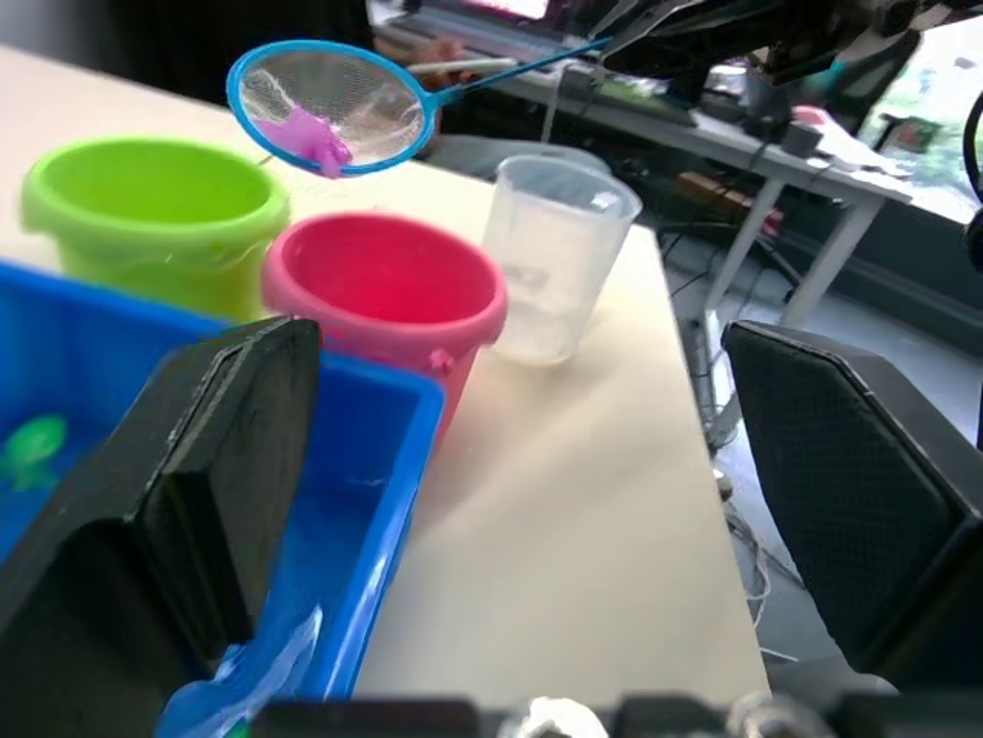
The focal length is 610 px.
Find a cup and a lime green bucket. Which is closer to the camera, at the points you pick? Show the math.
Cup: pixel (564, 214), depth ≈ 37.3 cm
Lime green bucket: pixel (128, 234), depth ≈ 26.9 cm
Compare the depths: 26.9 < 37.3
Closer to the camera: lime green bucket
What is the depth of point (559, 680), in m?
0.242
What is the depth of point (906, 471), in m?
0.060
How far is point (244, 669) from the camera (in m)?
0.202
